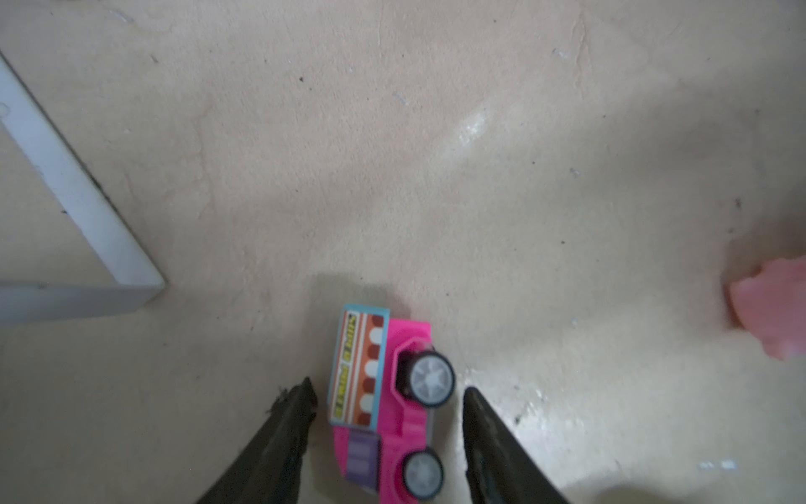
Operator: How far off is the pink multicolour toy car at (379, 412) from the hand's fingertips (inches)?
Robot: Approx. 0.7 inches.
